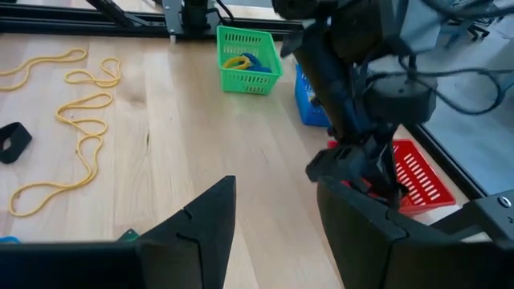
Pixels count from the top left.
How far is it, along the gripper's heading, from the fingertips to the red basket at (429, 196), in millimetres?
~225 mm.
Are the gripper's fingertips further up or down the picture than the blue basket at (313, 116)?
Down.
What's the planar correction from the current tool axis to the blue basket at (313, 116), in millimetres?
87 mm to the right, then 59 mm down.
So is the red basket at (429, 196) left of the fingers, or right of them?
Right.
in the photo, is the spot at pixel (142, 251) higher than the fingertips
No.
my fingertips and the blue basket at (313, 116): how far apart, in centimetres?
~35.5 cm.
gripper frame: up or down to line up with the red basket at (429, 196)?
Down.
